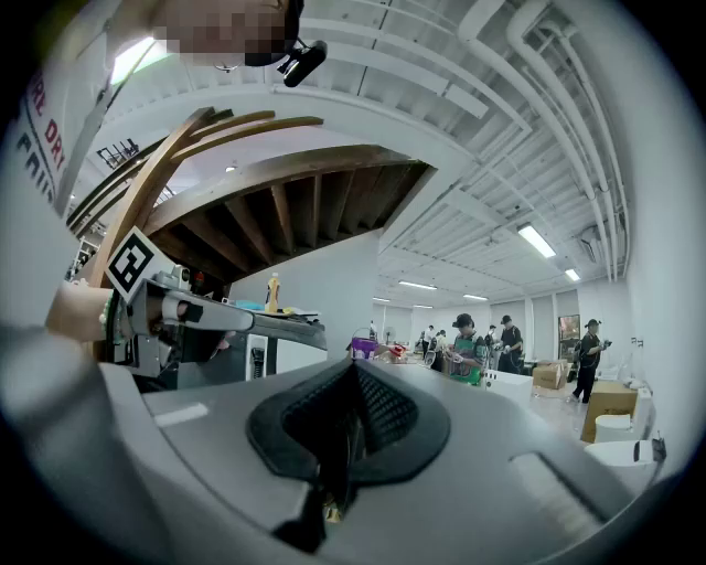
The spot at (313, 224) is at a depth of 1.50 metres.
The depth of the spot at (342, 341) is 1.97 metres.
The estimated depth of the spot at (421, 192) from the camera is 1.46 metres.
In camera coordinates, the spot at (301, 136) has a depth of 0.91 metres.
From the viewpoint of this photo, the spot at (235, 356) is 0.51 metres away.
